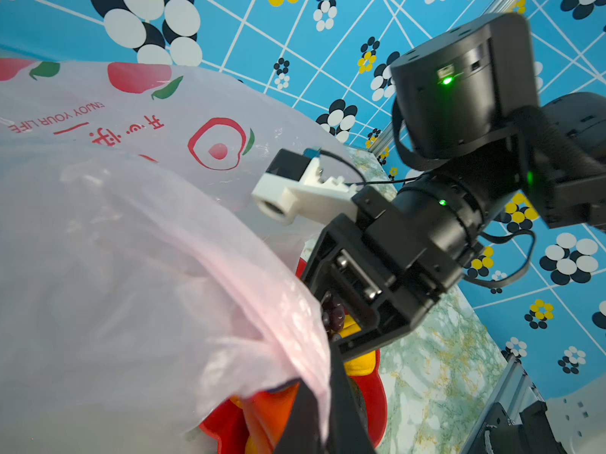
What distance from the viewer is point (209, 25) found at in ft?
1.516

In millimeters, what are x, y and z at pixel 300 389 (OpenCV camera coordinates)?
(0, 45, 79)

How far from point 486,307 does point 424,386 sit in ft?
1.367

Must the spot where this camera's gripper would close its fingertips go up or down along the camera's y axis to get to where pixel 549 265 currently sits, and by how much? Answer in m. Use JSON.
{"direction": "down", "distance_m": 0.046}

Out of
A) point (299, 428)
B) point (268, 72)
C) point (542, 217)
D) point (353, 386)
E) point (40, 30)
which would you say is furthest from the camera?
point (268, 72)

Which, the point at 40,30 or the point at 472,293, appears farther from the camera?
the point at 472,293

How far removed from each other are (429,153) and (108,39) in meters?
0.543

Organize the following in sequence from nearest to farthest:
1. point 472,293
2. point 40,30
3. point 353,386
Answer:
1. point 353,386
2. point 40,30
3. point 472,293

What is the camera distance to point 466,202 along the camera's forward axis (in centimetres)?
14.5

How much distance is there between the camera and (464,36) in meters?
0.114

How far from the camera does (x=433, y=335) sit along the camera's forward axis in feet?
1.792

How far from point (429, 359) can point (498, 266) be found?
39.1 centimetres

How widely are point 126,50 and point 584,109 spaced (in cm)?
60.5

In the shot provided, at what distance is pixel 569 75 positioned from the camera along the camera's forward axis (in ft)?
1.816

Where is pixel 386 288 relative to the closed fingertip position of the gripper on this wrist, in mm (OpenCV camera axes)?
(34, -18, 24)

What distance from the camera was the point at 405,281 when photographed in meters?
0.123

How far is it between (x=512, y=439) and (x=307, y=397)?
564mm

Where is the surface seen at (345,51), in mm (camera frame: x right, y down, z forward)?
(108, -410, 608)

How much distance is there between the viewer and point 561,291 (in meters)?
0.598

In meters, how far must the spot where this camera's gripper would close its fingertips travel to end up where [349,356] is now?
0.040

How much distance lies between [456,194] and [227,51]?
0.539 m

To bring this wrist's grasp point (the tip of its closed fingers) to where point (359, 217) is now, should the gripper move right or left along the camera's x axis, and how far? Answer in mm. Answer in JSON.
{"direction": "right", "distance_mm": 26}

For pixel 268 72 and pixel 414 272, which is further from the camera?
pixel 268 72

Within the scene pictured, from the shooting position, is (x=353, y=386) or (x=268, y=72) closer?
(x=353, y=386)

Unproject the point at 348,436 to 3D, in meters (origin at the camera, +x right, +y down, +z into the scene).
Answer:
(0.011, 0.048, 0.064)

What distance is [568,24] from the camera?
54.7 cm

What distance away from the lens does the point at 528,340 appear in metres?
0.653
